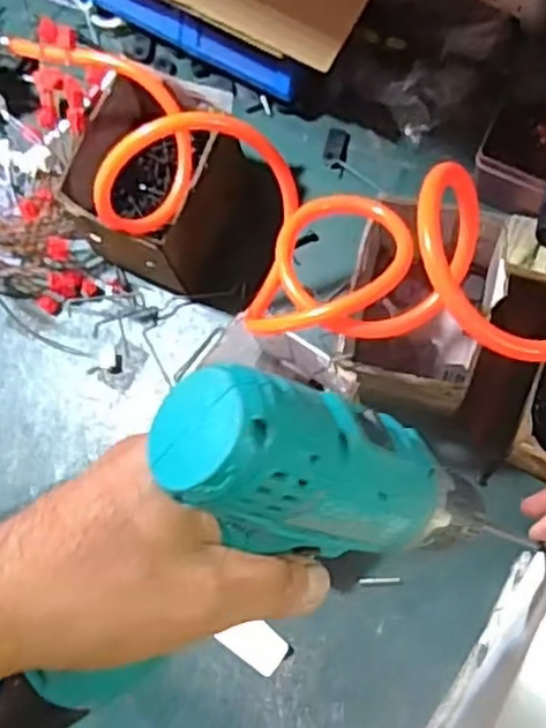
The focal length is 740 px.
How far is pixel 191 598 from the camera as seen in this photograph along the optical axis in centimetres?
24.7

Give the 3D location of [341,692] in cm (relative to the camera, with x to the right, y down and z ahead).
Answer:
(5.6, 28.0, 59.0)

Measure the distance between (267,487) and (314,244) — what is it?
497 millimetres

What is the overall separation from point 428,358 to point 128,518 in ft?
1.423

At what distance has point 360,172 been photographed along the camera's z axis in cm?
71.7

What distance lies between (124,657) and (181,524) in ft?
0.158

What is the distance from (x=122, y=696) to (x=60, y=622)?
1.454ft

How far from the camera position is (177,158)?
687 millimetres

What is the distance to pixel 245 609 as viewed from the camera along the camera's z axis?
0.846ft

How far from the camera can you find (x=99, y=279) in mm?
733

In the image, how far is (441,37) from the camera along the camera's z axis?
72.7 cm

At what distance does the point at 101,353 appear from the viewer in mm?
716

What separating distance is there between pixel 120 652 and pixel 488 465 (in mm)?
442

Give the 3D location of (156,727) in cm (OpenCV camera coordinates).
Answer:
(-10.0, 31.0, 60.4)

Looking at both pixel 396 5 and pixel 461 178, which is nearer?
pixel 461 178

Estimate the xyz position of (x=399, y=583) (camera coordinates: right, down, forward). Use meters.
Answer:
(0.108, 0.188, 0.603)

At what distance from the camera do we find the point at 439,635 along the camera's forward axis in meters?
0.589

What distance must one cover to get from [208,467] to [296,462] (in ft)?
0.090

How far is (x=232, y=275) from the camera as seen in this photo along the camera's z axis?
71.3 centimetres
